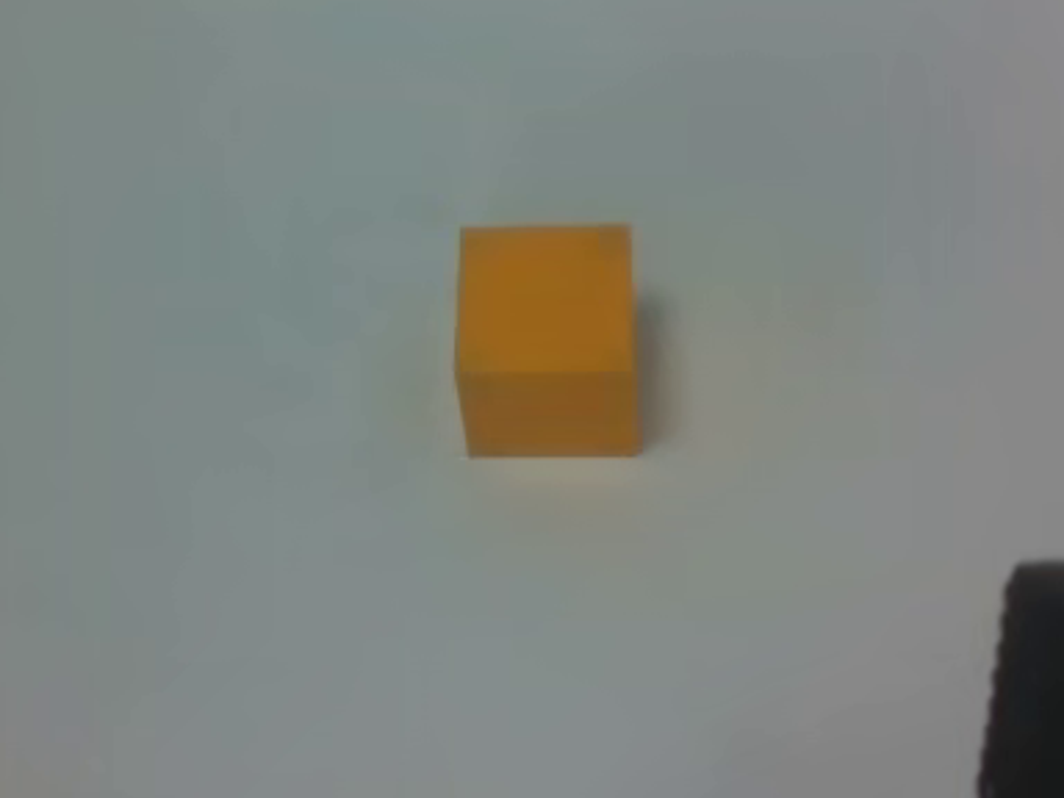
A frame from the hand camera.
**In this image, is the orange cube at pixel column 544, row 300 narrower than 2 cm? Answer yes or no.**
no

